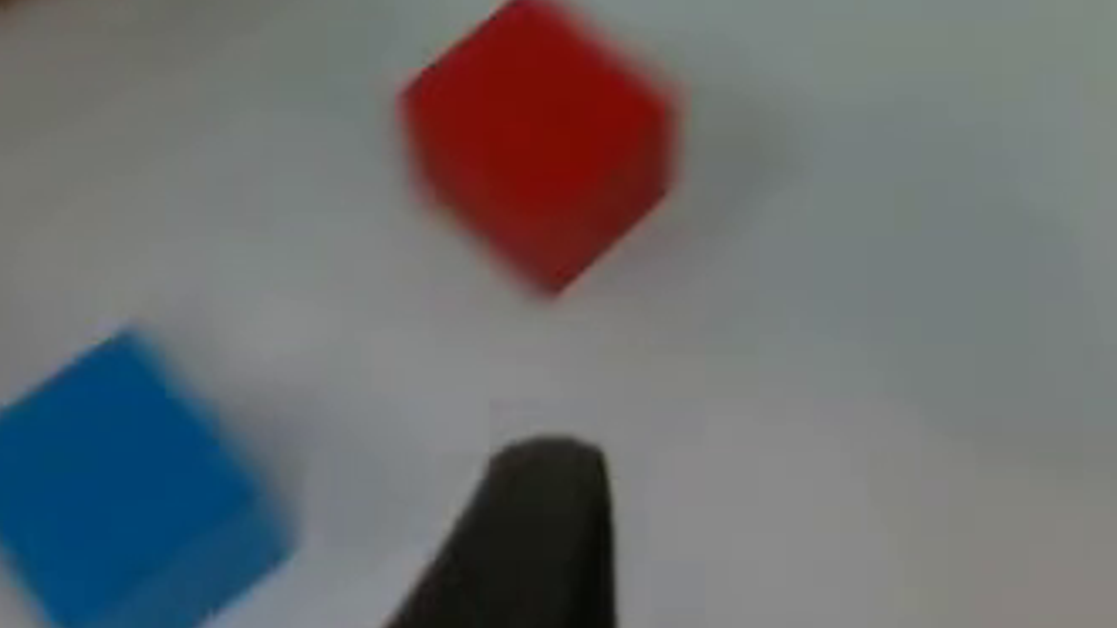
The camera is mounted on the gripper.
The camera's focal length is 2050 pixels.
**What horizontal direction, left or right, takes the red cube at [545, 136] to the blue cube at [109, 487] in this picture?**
left

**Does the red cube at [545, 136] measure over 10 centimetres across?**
no

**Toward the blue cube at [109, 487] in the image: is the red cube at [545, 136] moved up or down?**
down

